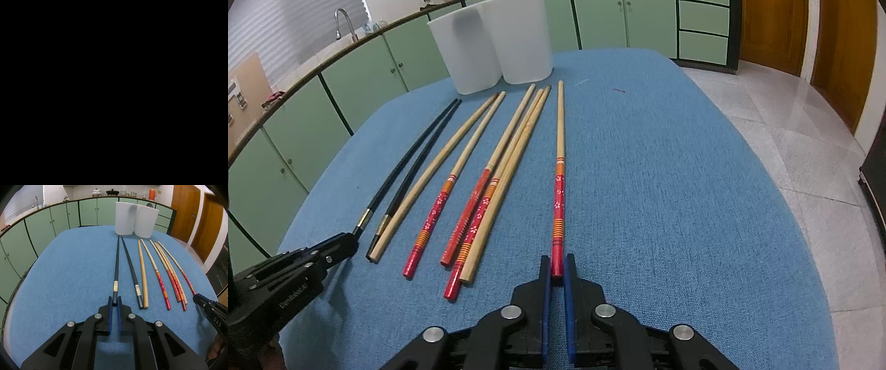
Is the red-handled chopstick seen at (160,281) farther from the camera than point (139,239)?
no
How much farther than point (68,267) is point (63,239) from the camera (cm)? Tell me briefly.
The gap is 10.0 centimetres.
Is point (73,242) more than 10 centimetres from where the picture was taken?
yes
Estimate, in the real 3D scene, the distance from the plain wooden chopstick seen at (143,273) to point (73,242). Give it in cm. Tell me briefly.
Roughly 22.9 centimetres in a straight line.
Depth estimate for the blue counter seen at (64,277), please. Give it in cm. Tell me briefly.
Roughly 15.2 centimetres from the viewpoint.
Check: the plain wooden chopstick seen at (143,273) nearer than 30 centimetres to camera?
yes
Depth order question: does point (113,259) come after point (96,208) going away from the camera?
no
